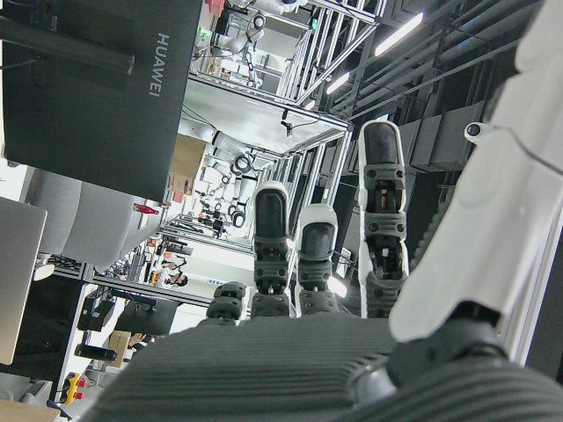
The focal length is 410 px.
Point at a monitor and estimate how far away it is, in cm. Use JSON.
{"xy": [92, 114], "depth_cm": 76.4}
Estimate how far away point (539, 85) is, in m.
0.09
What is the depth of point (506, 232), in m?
0.09
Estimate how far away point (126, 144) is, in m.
0.78
